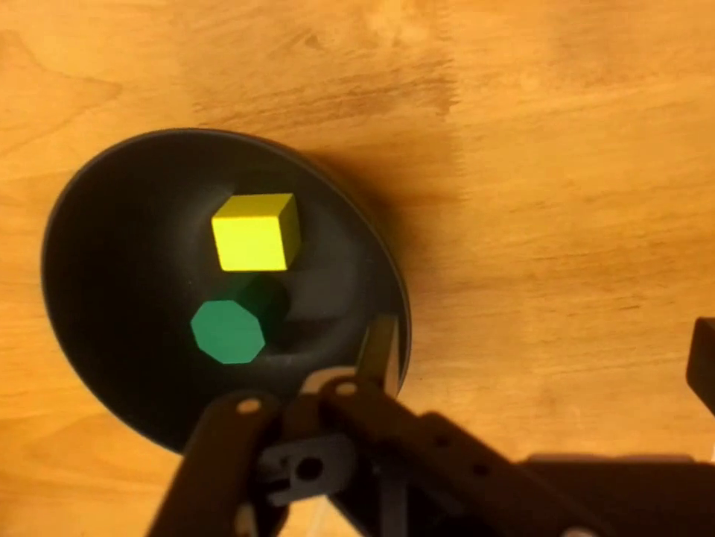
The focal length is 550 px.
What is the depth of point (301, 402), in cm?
11.8
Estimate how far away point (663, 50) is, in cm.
25.4
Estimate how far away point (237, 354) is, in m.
0.285
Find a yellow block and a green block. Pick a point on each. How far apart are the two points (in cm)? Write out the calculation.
Yellow block: pixel (252, 242), depth ≈ 26.9 cm
Green block: pixel (228, 333), depth ≈ 28.1 cm
Difference across the image ≈ 4.9 cm
Depth difference = 28.1 − 26.9 = 1.2 cm
Total distance = √(difference across the image² + depth difference²) = √(4.9² + 1.2²) = 5.0 cm
